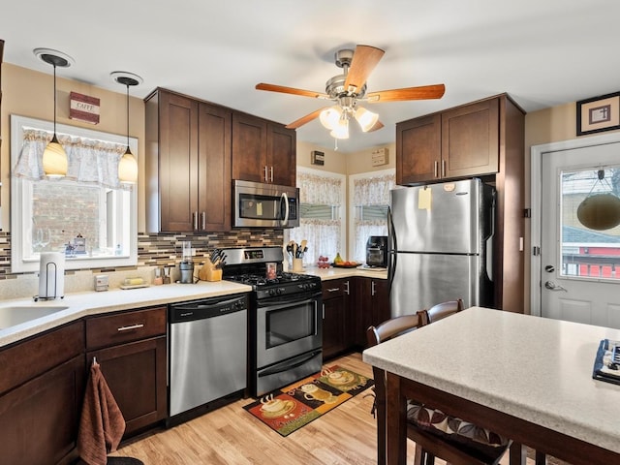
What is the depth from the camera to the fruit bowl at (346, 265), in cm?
403.5
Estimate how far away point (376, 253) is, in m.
3.963
